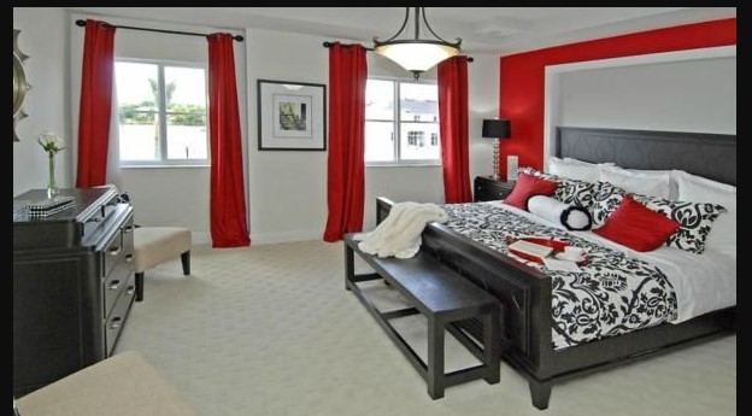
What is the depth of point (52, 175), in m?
2.887
